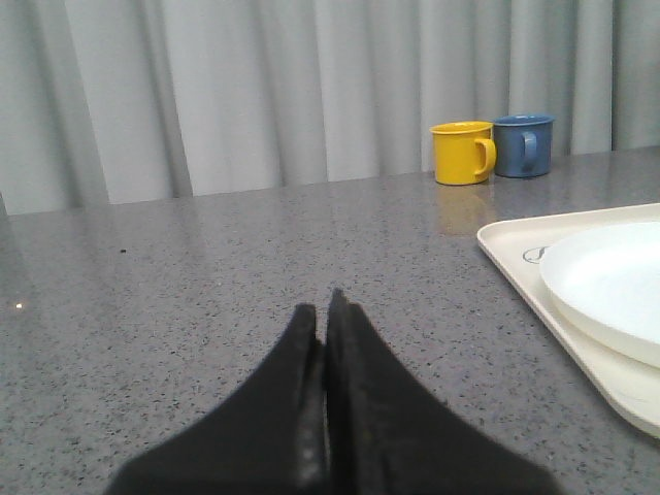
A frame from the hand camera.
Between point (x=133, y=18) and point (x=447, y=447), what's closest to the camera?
point (x=447, y=447)
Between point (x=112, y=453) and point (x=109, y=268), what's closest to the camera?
point (x=112, y=453)
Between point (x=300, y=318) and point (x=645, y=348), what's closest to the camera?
point (x=300, y=318)
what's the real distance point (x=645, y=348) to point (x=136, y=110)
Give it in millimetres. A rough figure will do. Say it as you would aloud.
six hundred thirty-eight millimetres
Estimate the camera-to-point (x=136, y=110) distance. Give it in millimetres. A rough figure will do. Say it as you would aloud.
six hundred eighty-four millimetres
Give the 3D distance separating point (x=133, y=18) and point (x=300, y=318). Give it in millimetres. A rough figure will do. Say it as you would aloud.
six hundred sixty-four millimetres
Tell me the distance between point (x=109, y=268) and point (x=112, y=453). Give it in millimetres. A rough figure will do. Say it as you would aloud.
two hundred seventy-four millimetres
